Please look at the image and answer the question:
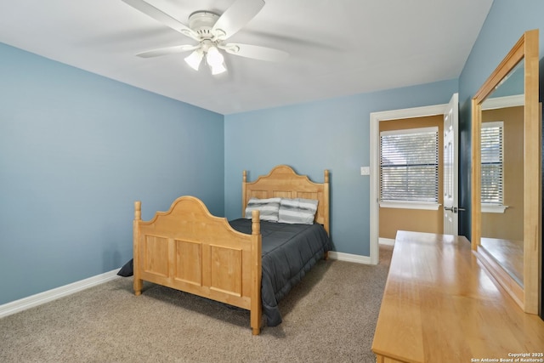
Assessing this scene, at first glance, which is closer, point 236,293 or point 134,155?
point 236,293

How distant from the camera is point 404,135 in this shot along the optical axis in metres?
4.29

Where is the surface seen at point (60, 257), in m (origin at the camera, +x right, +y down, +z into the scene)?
(-2.09, 0.75, 2.53)

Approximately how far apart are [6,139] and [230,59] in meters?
2.04

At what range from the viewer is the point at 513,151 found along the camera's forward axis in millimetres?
1129

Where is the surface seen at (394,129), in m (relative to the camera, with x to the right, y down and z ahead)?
(2.08, -0.88, 4.35)

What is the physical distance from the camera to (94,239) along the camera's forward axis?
280cm

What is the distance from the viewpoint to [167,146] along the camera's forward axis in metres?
3.57

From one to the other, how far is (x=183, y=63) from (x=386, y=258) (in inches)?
141

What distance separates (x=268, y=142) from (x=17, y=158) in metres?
2.93

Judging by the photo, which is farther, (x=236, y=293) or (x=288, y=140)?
(x=288, y=140)

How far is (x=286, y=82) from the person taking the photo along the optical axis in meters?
3.06

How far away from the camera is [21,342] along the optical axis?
1.85 meters

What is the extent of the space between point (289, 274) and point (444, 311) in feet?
4.97

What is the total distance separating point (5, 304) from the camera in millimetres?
2182

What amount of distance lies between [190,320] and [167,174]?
6.78ft

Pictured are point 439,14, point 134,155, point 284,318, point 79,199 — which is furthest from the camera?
point 134,155

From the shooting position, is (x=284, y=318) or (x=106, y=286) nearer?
(x=284, y=318)

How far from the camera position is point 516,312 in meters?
0.95

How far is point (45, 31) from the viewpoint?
197cm

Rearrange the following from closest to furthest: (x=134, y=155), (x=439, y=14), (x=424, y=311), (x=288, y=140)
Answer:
(x=424, y=311), (x=439, y=14), (x=134, y=155), (x=288, y=140)

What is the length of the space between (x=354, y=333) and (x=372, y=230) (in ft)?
5.63

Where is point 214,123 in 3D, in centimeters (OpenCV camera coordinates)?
(-98, -99, 438)
